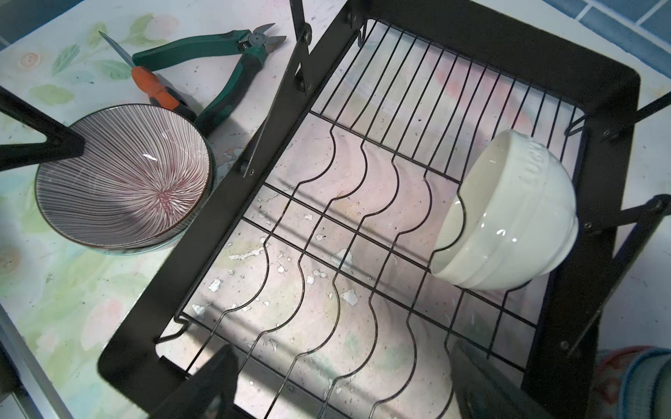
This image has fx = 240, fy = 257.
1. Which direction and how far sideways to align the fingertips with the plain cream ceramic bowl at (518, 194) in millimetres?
Right: 100 millimetres
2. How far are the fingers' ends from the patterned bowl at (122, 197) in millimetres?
Around 239 millimetres
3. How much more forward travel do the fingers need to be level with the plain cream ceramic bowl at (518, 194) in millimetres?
Around 61 millimetres
